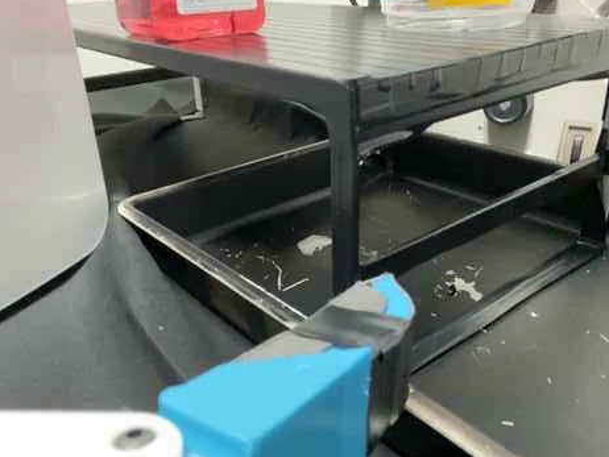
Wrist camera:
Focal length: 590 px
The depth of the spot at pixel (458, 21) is 336mm.
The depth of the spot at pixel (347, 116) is 216mm.
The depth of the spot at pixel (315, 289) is 379mm.
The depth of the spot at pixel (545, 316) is 341mm.
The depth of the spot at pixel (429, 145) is 525mm.
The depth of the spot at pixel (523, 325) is 333mm.
